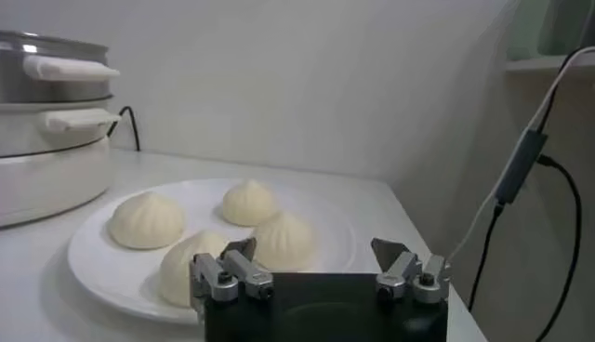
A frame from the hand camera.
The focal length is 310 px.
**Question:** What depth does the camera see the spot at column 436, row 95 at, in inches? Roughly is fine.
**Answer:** roughly 25 in

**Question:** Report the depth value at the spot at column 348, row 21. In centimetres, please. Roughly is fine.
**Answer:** roughly 60 cm

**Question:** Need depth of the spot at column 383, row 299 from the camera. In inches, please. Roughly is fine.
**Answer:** roughly 6 in

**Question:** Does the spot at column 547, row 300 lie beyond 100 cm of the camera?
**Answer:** nope

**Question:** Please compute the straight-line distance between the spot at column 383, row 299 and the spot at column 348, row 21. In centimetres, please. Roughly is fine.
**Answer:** roughly 59 cm

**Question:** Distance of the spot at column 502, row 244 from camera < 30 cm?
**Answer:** nope

